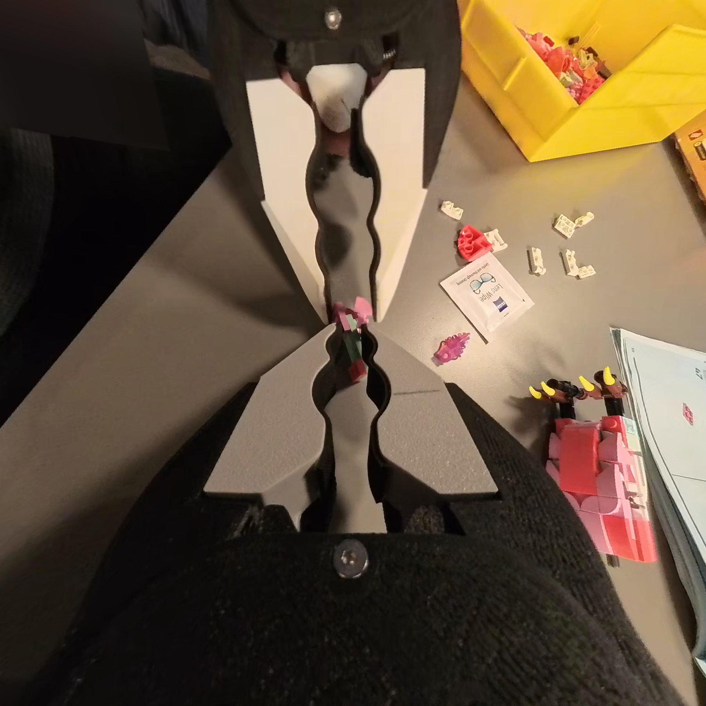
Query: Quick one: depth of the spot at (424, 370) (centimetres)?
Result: 10.2 cm
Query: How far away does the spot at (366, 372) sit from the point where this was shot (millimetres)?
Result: 149 mm
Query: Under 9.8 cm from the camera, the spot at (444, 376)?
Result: no
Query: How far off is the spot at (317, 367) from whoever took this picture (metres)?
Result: 0.103 m
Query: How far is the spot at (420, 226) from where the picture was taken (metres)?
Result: 0.209 m
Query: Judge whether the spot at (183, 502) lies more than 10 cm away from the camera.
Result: no
